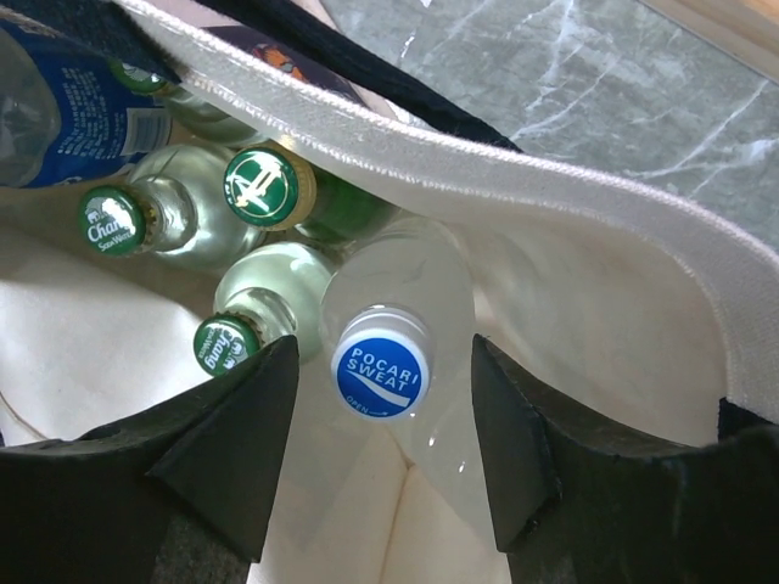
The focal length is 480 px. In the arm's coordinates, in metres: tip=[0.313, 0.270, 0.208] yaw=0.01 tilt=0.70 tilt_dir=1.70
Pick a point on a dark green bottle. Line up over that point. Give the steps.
Dark green bottle: at (276, 191)
Going straight down, the gripper lands at: (381, 348)
Error right in the picture ≈ -0.034 m
Error up in the picture ≈ 0.048 m
Picture right, in the arm's axes = (cos(yaw), sin(yaw)) = (cos(0.01), sin(0.01)) = (1.000, 0.010)
Picture up, in the arm's axes = (-sin(yaw), cos(yaw)) = (-0.010, 1.000)
Move = error right × picture right + error up × picture up = -0.034 × (1.000, 0.010) + 0.048 × (-0.010, 1.000) = (-0.034, 0.048) m
New position = tip + move = (0.313, 0.270) + (-0.034, 0.048) = (0.279, 0.318) m
Length of the move = √((-0.034)² + 0.048²) = 0.059 m
Lined up to begin with (within 0.02 m)? 0.059 ≥ 0.02, so no
